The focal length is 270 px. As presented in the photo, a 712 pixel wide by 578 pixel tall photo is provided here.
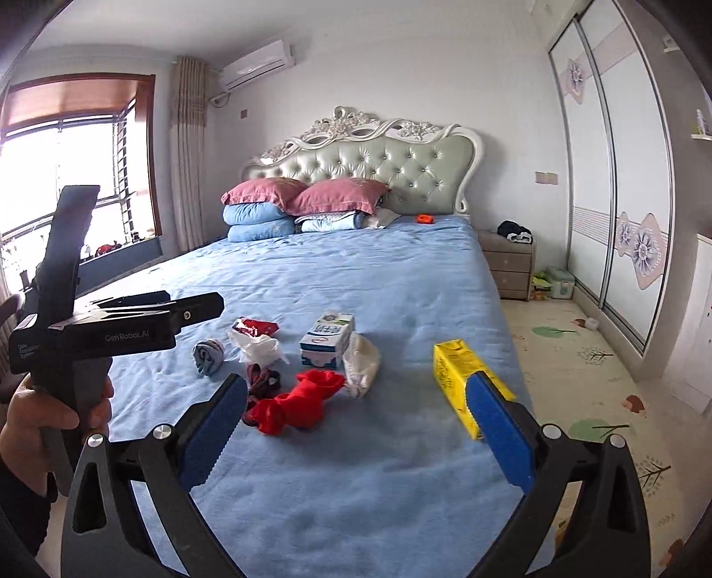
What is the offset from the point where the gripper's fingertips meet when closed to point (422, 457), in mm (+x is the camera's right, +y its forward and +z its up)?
(61, 87, -109)

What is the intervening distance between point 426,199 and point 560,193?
1.110 metres

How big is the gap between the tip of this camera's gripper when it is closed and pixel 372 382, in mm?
213

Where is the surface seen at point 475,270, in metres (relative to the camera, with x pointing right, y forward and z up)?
(0.344, 0.722, 0.082)

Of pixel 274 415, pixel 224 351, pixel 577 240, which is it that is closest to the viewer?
pixel 274 415

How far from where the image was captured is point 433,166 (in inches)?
68.57

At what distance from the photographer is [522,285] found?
1.610 m

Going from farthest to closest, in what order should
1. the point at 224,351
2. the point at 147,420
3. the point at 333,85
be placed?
the point at 333,85, the point at 224,351, the point at 147,420

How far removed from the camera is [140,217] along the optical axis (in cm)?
200.7

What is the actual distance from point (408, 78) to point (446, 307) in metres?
2.068

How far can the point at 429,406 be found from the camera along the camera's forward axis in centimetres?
28.2

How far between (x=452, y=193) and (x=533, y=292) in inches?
36.44

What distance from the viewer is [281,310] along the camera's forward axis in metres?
0.581

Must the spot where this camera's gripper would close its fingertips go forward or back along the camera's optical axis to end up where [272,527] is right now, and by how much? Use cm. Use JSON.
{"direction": "forward", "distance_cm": 2.2}

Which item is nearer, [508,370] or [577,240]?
[508,370]

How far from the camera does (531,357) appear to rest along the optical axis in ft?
3.528

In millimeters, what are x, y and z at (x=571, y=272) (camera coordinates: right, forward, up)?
(1681, 1623, 210)

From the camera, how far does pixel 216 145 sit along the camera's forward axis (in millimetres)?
2319

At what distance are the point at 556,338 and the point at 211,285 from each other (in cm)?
164.1

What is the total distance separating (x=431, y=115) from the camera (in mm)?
1679

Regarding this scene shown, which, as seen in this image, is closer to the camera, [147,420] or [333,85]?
[147,420]

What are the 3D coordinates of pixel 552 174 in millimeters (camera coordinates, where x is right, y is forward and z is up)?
(1515, 1520, 956)

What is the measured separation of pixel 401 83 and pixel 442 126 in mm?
503

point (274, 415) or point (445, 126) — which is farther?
point (445, 126)

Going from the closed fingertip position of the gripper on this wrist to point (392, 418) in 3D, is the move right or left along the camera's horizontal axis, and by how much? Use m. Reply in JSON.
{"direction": "right", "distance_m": 0.039}

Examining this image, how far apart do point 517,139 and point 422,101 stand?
2.556 ft

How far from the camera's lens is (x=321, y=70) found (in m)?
1.753
